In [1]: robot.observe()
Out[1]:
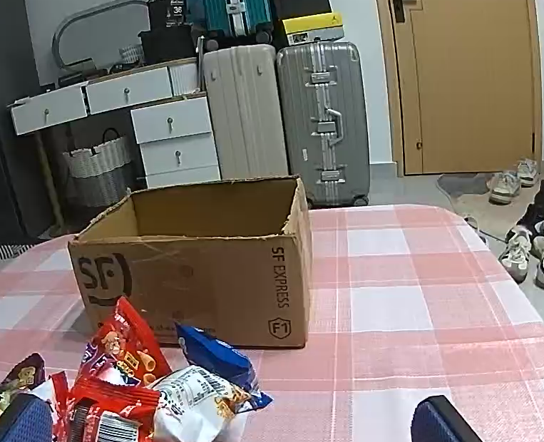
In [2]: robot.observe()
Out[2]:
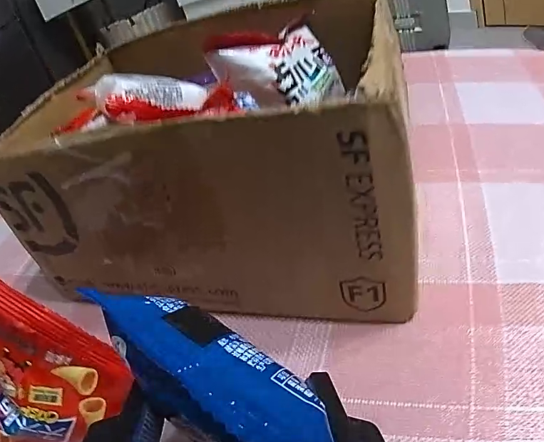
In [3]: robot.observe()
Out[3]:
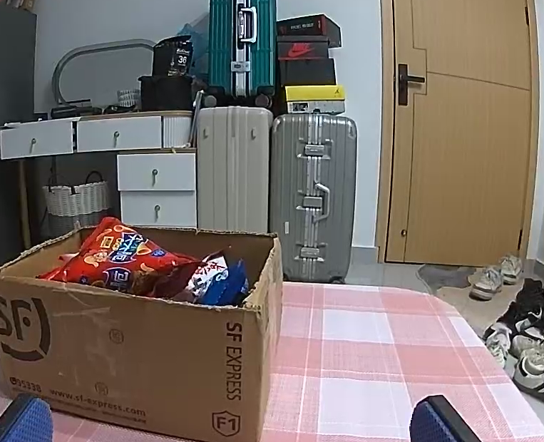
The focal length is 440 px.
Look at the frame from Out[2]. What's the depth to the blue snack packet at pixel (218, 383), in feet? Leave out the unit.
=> 0.3
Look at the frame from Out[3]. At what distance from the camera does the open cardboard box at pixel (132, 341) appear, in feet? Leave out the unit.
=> 0.9
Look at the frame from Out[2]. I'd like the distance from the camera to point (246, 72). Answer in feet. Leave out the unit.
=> 0.7
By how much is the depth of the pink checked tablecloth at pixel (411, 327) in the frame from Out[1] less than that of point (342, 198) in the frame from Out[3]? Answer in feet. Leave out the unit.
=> 5.6
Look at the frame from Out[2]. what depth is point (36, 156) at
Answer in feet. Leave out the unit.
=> 0.6
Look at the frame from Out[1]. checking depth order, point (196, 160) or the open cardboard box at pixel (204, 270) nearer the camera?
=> open cardboard box at pixel (204, 270)
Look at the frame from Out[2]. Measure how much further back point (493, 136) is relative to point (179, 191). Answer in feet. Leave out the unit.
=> 0.4
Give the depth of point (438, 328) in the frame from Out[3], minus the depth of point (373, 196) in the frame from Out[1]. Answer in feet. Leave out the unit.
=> -6.3
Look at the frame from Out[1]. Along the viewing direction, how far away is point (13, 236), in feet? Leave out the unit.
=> 7.7
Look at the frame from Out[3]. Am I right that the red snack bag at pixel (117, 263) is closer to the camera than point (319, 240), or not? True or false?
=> True
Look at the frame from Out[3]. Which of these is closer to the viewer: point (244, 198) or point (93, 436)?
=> point (93, 436)
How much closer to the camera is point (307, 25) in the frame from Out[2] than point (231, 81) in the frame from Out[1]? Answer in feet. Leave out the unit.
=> 5.8
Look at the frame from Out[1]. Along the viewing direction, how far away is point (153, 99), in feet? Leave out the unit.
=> 6.9
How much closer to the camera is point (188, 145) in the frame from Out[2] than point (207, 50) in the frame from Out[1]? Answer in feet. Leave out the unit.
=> 6.2
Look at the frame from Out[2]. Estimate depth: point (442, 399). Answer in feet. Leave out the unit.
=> 0.5
